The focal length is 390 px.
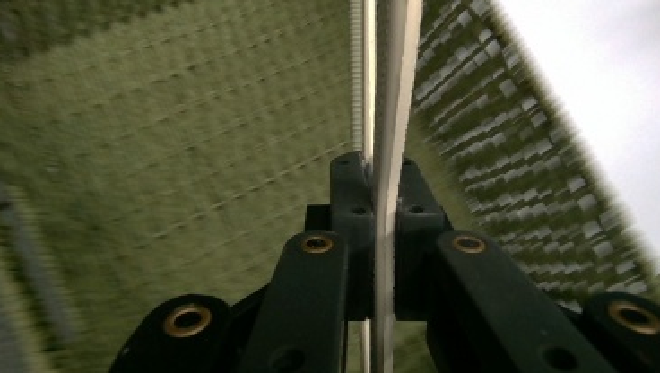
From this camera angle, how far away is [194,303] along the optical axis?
6.4 cm

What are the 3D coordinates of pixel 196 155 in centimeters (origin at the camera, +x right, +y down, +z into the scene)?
(-9.2, -2.2, 27.4)

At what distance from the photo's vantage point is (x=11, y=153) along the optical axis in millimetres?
201

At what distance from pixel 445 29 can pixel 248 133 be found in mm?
152

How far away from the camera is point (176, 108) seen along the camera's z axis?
0.909 ft

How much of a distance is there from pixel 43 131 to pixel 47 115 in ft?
0.04

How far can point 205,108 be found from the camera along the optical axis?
281 mm

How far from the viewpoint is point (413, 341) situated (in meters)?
0.28

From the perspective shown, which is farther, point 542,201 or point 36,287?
point 542,201

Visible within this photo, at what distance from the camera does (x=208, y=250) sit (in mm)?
264

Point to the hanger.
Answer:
[388,106]

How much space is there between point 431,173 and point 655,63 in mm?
304

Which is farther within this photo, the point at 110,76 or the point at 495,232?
the point at 495,232

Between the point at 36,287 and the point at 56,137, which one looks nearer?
the point at 36,287

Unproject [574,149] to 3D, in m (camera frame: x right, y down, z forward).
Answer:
(0.134, -0.020, 0.206)

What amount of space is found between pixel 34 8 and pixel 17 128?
9.6 cm

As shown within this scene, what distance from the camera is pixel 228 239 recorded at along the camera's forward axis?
26.8 centimetres

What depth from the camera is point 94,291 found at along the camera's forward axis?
215 mm
